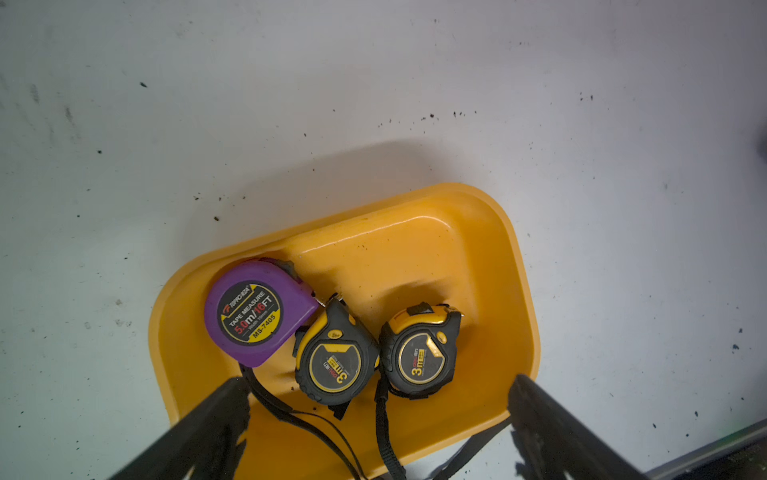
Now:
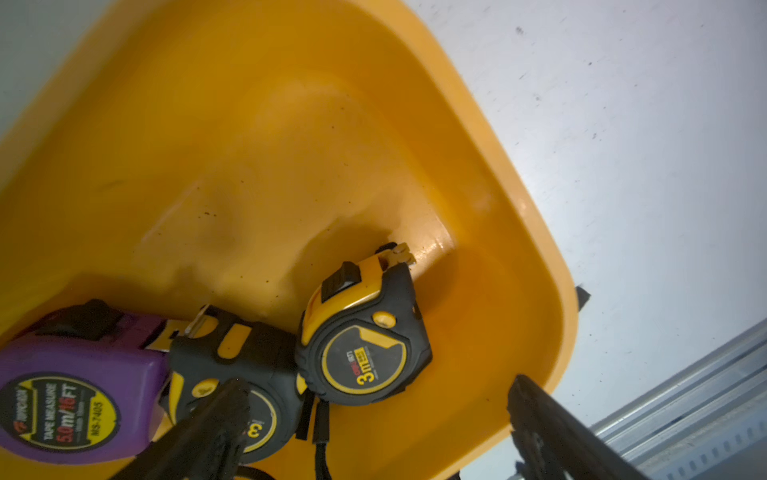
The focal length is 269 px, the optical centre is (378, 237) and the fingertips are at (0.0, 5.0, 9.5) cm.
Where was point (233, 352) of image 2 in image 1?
[354, 322]
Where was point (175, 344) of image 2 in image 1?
[334, 301]
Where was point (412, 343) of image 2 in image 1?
[448, 360]
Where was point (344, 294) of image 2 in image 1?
[424, 315]
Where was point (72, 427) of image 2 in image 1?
[249, 324]
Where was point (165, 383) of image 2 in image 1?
[307, 325]
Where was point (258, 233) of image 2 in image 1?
[381, 268]
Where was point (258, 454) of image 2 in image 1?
[334, 397]
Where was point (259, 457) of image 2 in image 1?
[333, 400]
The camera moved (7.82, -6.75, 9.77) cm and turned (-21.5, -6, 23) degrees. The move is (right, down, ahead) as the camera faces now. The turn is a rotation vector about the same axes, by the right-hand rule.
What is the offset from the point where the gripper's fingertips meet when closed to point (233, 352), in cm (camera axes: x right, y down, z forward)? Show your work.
Same point in image 1: (354, 322)
Lens distortion: small
Corrected for the turn = (354, 322) rotated by (21.5, 6, -23) degrees = (396, 218)
Disparity in x = 396 - 233 = 163 px
Pixels from centre = 396 - 378 = 18 px
Depth = (focal length · move right - pixels from centre · move ahead) / disparity = (269 · 7.82 - 18 · 9.77) / 163 = (2103.58 - 175.86) / 163 = 1927.72 / 163 = 11.8 cm
Right of the camera ≈ -6.4 cm
Down from the camera ≈ 4.7 cm
Offset = (right, down, depth) - fingertips = (-6.4, 4.7, 11.8) - (0.0, 5.0, 9.5) = (-6.4, -0.3, 2.3) cm
Between the fingers? no
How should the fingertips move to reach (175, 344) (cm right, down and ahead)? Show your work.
Same point in image 1: (334, 301)
Lens distortion: small
Corrected for the turn = (334, 301) rotated by (21.5, 6, -23) degrees = (371, 207)
Disparity in x = 371 - 175 = 196 px
Pixels from centre = 371 - 378 = -7 px
Depth = (focal length · move right - pixels from centre · move ahead) / disparity = (269 · 7.82 - (-7) · 9.77) / 196 = (2103.58 - (-68.39)) / 196 = 2171.97 / 196 = 11.1 cm
Right of the camera ≈ -8.4 cm
Down from the camera ≈ 4.1 cm
Offset = (right, down, depth) - fingertips = (-8.4, 4.1, 11.1) - (0.0, 5.0, 9.5) = (-8.4, -0.9, 1.6) cm
Between the fingers? no
